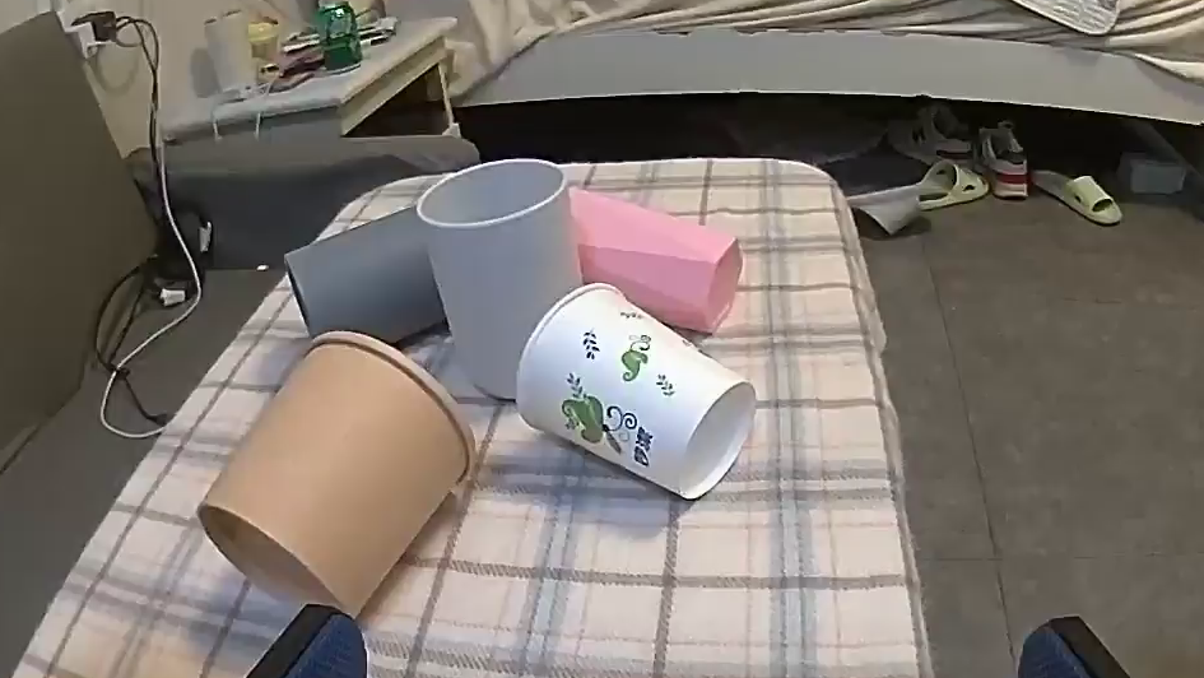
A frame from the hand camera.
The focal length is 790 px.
**On a slide of this picture viewed from its reverse side, which way from the brown paper cup located at [361, 444] is the white printed cup located at [608, 380], right or left?**
Left

**If the image is turned a quarter turn clockwise, does the brown paper cup located at [361, 444] end up higher or lower than the pink cup located at [679, 265]?**
Higher

